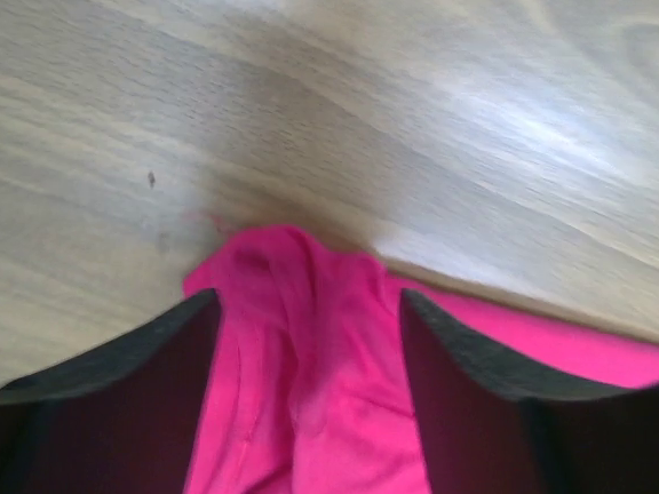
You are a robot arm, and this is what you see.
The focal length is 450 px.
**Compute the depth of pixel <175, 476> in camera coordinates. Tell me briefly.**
I'd say 10.7 cm.

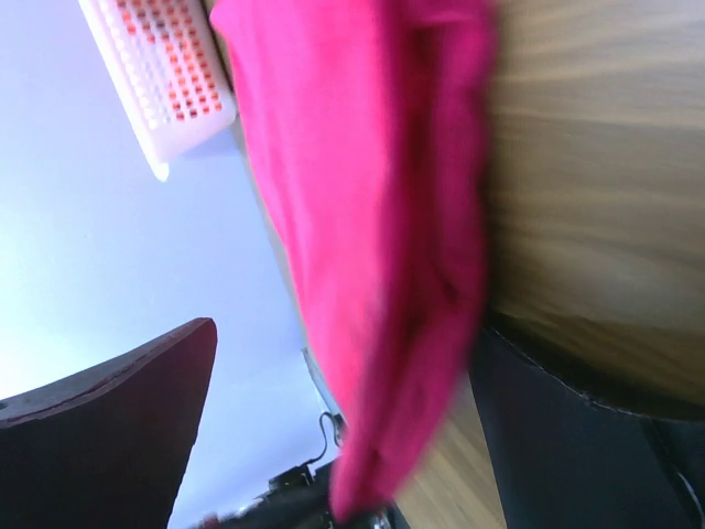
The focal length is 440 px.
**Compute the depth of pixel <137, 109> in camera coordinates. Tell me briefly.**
I'd say 42.8 cm.

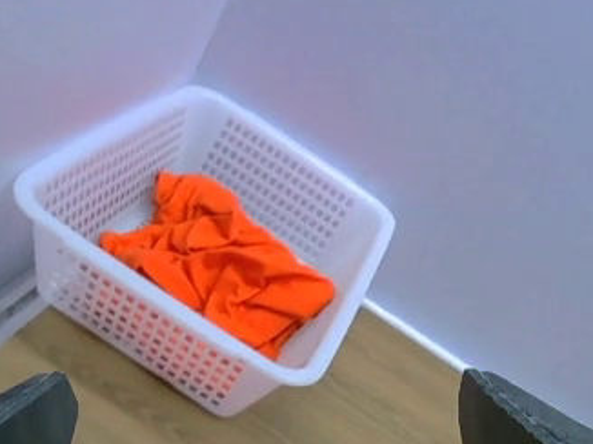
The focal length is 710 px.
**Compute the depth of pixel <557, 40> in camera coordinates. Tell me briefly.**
I'd say 65.9 cm.

